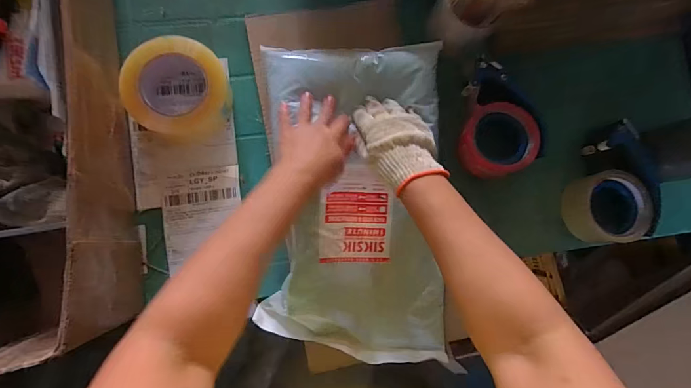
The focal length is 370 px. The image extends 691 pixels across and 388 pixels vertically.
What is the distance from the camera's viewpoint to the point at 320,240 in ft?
1.53

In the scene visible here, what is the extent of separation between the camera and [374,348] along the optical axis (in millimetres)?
466

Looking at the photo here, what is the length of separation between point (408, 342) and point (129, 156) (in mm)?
433

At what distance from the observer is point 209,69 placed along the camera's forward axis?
0.47 metres

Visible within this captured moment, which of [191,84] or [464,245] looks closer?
[464,245]

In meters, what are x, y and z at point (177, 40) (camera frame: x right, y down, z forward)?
(-0.207, -0.190, 0.456)

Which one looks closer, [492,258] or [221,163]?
[492,258]

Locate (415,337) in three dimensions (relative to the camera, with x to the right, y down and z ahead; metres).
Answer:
(0.091, 0.186, 0.478)

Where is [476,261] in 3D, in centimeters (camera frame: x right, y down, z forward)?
(11.2, 5.8, 31.3)

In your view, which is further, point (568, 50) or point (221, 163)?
point (568, 50)

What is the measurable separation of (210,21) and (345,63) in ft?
0.69

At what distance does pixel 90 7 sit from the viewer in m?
0.42

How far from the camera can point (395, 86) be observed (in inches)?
19.17

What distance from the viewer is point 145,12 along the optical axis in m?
0.52

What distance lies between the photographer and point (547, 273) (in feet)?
3.08

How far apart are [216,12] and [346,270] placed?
411mm

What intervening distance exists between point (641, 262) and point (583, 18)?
2.567 ft

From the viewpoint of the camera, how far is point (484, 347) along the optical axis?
1.003 ft

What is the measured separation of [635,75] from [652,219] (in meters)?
0.22

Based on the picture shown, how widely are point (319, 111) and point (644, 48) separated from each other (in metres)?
0.48

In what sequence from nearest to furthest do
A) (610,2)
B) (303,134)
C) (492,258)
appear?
(492,258), (303,134), (610,2)

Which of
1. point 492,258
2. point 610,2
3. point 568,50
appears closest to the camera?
point 492,258

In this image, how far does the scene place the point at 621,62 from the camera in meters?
0.54
